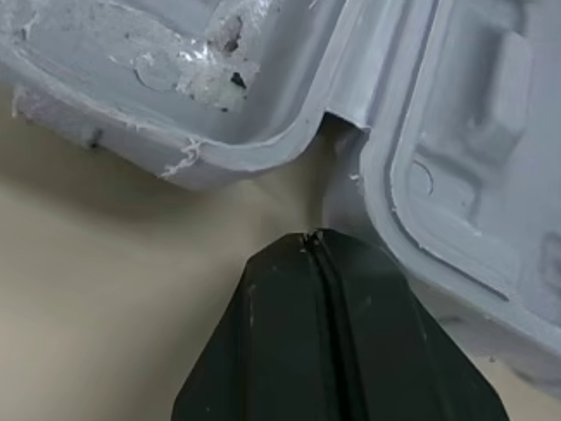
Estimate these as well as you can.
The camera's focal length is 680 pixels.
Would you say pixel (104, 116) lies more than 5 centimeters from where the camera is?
Yes
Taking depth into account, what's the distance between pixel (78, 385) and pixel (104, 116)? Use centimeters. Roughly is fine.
Approx. 4 centimeters
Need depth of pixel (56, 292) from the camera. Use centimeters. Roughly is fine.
Approx. 10 centimeters
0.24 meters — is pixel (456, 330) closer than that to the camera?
Yes
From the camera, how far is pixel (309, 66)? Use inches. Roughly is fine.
Approx. 4 inches
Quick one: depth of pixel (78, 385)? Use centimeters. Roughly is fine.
Approx. 9 centimeters
